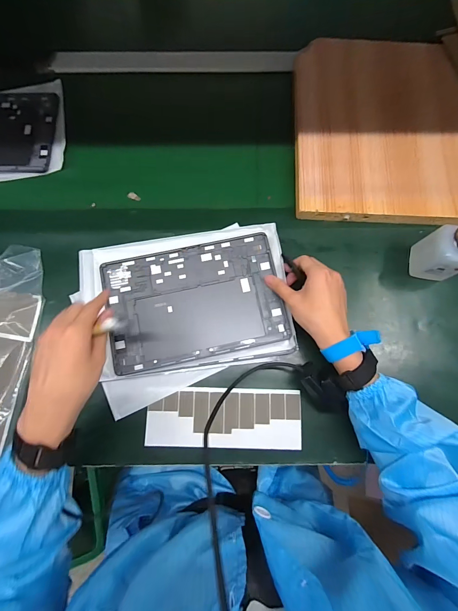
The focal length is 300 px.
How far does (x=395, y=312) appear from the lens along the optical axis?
1.507 ft

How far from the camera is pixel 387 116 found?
519mm

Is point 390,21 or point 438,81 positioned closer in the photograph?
point 438,81

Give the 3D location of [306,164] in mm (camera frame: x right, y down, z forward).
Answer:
(126, -229, 486)

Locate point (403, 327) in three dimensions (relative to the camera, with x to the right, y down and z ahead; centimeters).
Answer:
(26.6, 3.4, 45.4)

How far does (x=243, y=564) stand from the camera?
28.0 centimetres

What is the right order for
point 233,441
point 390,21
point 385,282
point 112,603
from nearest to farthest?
point 112,603 → point 233,441 → point 385,282 → point 390,21

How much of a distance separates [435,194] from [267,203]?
0.270 m

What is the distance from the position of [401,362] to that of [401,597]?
0.927 ft

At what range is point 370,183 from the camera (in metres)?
0.480

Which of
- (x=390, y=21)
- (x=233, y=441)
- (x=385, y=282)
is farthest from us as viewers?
(x=390, y=21)

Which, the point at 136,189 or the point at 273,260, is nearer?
the point at 273,260

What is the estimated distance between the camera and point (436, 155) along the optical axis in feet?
1.613

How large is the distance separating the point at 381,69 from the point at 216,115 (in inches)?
13.57

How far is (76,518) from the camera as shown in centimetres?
35.8

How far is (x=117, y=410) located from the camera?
421 millimetres

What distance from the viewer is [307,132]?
50.2cm

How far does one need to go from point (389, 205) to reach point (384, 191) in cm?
2.6

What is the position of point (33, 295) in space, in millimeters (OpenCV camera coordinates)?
(-303, -16, 464)

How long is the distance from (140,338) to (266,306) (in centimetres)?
19.0

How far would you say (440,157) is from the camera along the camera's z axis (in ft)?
1.616

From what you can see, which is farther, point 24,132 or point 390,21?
point 390,21

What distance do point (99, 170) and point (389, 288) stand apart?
0.520 metres
